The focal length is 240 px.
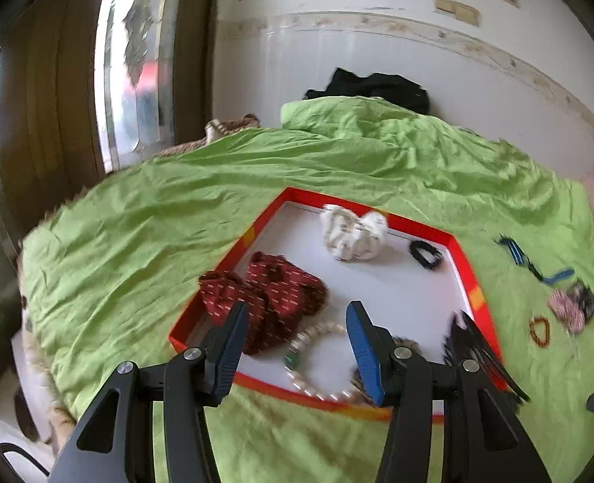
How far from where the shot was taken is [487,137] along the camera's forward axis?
0.615 m

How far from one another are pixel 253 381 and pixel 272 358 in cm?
3.3

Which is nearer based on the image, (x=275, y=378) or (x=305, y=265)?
(x=275, y=378)

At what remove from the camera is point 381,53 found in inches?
25.46

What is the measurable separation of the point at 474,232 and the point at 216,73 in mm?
1225

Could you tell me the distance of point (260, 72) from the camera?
88.4cm

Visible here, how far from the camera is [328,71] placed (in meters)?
0.773

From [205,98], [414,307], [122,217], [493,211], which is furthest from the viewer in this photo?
[205,98]

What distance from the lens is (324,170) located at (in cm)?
48.9

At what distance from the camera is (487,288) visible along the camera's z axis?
0.248 meters

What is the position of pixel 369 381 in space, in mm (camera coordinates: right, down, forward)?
(25, 49, 71)

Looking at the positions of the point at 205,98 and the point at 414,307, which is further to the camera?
the point at 205,98

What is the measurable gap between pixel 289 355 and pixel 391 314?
0.105m

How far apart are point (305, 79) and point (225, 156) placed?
61.9 centimetres

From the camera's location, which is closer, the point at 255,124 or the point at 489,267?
the point at 489,267

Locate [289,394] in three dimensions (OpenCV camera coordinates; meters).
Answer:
(-0.005, 0.092, 0.123)

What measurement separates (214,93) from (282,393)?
49.93 inches

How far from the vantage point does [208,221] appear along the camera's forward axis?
0.974ft

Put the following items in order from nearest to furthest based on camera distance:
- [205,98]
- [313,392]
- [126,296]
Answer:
[313,392] < [126,296] < [205,98]

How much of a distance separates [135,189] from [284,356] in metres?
0.350

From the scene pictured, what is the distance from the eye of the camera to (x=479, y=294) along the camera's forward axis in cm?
20.5

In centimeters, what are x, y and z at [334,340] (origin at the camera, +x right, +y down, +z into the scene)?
(3.0, 7.8, 17.7)

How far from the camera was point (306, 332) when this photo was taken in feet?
0.578
